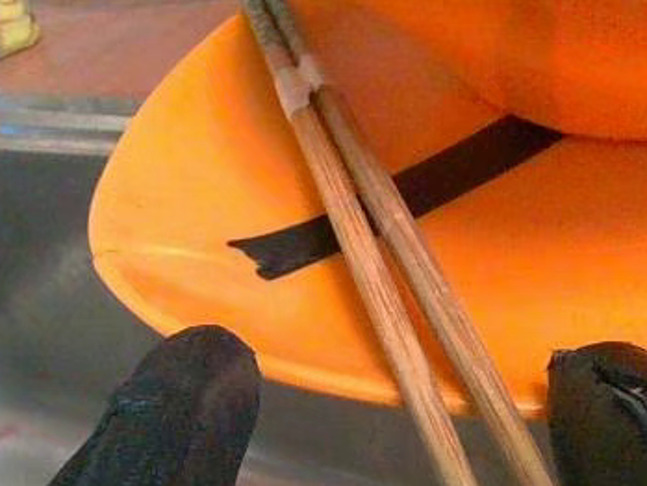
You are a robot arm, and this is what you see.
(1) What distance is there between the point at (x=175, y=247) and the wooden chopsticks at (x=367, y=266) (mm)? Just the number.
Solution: 42
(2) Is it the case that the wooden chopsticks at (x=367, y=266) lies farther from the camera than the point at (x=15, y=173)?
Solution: no
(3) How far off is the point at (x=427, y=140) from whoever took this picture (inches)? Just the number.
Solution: 6.6
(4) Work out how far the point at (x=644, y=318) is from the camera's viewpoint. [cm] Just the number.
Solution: 11.8
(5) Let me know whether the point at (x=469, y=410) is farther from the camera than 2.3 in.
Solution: yes
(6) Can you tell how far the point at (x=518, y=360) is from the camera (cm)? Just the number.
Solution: 11.6
